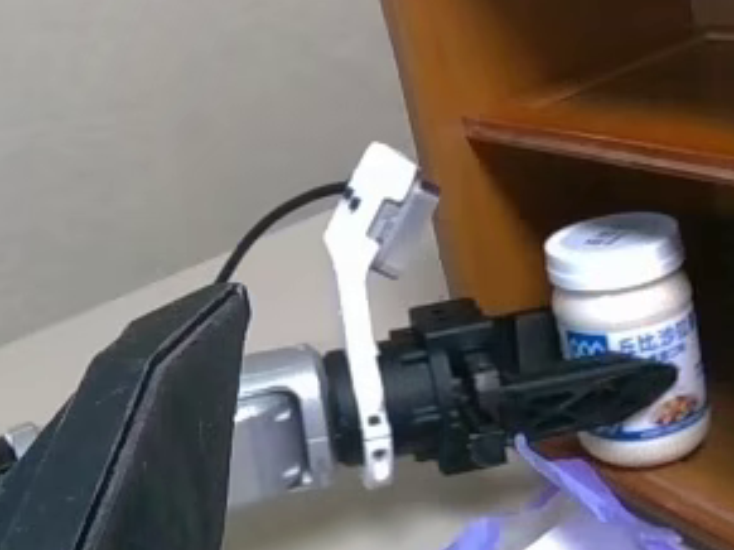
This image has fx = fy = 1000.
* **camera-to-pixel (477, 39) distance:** 44.7 cm
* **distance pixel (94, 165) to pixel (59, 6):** 14.9 cm
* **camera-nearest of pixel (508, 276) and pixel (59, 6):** pixel (508, 276)
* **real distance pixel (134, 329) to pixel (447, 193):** 36.9 cm
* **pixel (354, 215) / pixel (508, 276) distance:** 14.8 cm
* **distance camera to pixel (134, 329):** 9.8 cm
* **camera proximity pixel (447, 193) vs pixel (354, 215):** pixel (354, 215)
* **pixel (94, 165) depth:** 91.9 cm
